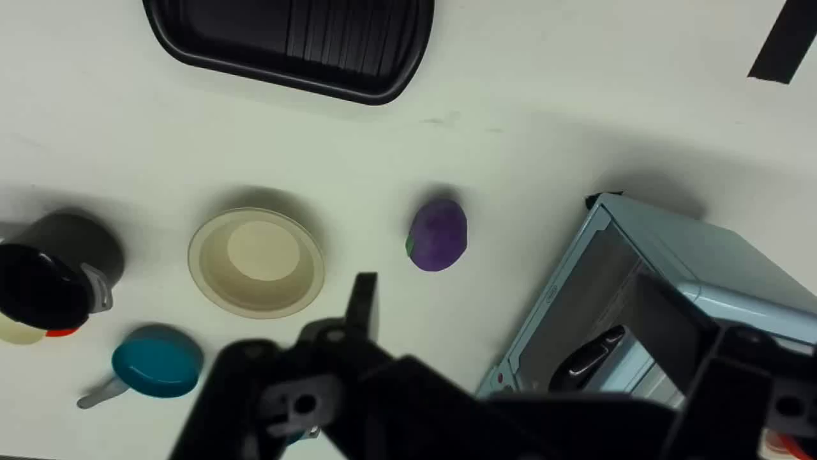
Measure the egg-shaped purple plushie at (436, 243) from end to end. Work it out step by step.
Real size: about 8.2 cm
Endpoints: (436, 199), (436, 271)
Apparent size = 271 - 199 = 72 px
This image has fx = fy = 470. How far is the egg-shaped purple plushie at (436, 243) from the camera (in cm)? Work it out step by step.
Depth = focal length * real size / apparent size = 470 * 8.2 / 72 = 53.5 cm
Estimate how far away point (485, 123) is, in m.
0.510
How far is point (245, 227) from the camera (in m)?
0.562
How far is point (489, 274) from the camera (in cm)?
61.6
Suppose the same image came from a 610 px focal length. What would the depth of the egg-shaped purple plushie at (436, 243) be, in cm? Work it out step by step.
Depth = focal length * real size / apparent size = 610 * 8.2 / 72 = 69.5 cm
